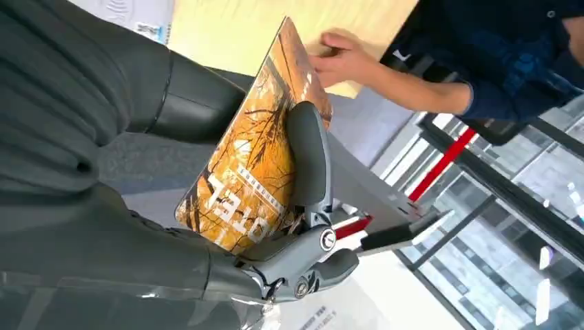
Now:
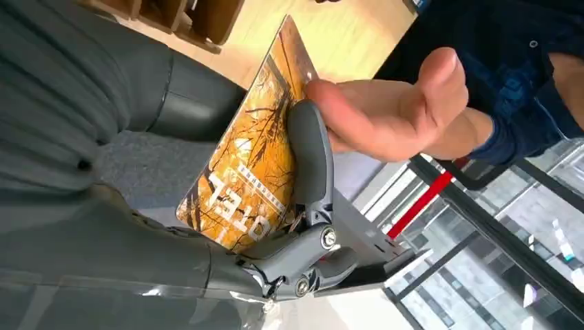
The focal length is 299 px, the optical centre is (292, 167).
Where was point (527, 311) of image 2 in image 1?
[542, 274]
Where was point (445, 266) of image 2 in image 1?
[458, 235]
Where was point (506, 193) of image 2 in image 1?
[519, 159]
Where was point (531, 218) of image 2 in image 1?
[545, 183]
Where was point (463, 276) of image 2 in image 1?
[476, 244]
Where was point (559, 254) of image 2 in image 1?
[575, 217]
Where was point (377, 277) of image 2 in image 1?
[404, 236]
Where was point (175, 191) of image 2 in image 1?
[193, 170]
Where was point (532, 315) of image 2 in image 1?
[548, 277]
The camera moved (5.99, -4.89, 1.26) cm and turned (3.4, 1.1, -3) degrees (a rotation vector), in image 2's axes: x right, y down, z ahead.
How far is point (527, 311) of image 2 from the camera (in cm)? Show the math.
Match in image 1: (542, 274)
Lens distortion: small
Corrected for the turn = (542, 274) rotated by (-3.4, -1.1, 3) degrees = (532, 306)
Disparity in x = 532 − 527 = 5 px, too small to triangulate
Depth by eye ≈ 301.1 cm
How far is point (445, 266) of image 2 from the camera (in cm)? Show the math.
Match in image 1: (458, 235)
Lens distortion: small
Corrected for the turn = (458, 235) rotated by (-3.4, -1.1, 3) degrees = (449, 262)
Disparity in x = 449 − 445 = 4 px, too small to triangulate
Depth by eye ≈ 351.0 cm
